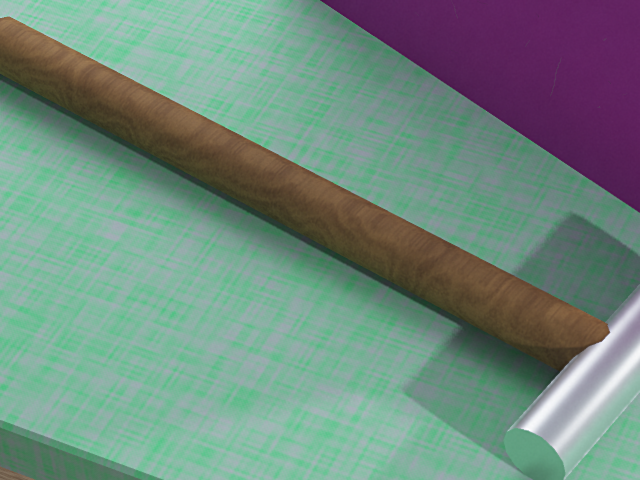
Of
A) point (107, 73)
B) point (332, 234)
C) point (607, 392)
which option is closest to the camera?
point (607, 392)

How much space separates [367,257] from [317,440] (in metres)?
0.08

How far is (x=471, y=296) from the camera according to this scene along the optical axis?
0.82 metres

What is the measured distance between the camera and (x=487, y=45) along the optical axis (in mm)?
895

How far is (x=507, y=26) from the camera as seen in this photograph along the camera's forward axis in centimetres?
87.7

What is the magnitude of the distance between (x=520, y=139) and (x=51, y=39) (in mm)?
209

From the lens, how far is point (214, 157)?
87.3 cm

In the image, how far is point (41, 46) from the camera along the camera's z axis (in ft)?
3.02

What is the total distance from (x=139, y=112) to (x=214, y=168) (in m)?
0.04

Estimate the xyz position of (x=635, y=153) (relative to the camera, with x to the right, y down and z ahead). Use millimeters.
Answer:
(127, -35, 855)

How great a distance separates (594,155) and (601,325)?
0.10m

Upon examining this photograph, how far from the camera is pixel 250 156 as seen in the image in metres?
0.87

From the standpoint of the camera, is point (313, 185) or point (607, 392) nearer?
point (607, 392)

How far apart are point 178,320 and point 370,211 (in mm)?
88

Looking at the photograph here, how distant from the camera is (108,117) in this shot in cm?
90.1

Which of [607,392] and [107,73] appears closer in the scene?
[607,392]

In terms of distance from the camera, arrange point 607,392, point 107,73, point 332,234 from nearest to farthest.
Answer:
point 607,392, point 332,234, point 107,73

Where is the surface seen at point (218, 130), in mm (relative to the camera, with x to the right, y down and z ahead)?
(-42, -45, 880)

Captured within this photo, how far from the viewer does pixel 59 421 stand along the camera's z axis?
0.81 m

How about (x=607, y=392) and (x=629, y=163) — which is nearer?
(x=607, y=392)

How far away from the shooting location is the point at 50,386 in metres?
0.82

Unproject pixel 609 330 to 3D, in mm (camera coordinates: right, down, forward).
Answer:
(109, 34, 796)

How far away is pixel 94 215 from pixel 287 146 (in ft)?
0.29
